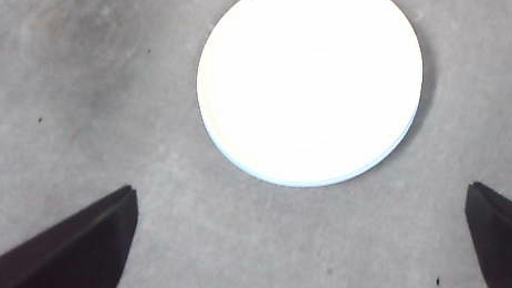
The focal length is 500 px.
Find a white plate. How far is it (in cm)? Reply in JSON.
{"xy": [311, 70], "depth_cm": 47.7}
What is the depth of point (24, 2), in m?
0.561
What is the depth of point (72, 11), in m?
0.547
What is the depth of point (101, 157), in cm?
46.0
